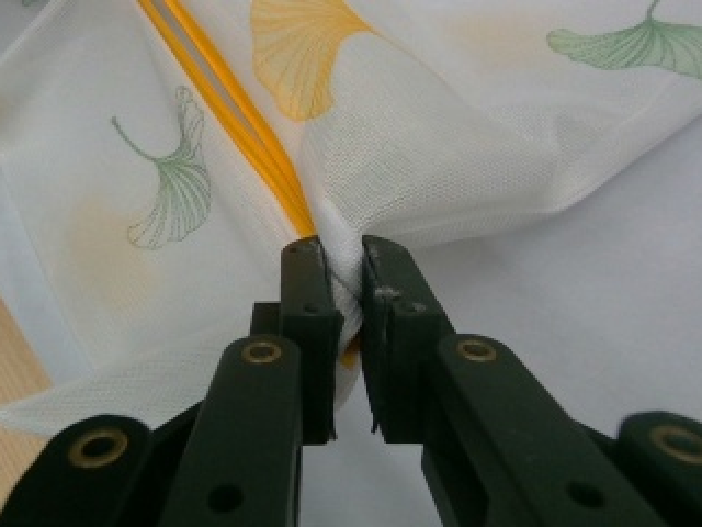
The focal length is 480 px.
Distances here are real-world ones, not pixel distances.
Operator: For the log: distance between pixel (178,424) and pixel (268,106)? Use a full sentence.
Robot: From pixel (178,424) to pixel (268,106) it is 11.0 centimeters.
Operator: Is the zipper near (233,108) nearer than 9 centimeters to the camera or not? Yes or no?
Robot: no
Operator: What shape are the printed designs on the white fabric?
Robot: They are fan-shaped, like ginkgo leaves with thin stems.
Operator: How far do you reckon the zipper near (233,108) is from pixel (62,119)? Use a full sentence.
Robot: From the zipper near (233,108) to pixel (62,119) it is 8.9 centimeters.
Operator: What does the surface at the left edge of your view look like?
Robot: It is a light brown surface that looks like wood.
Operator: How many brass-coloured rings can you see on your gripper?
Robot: Four brass-coloured rings.
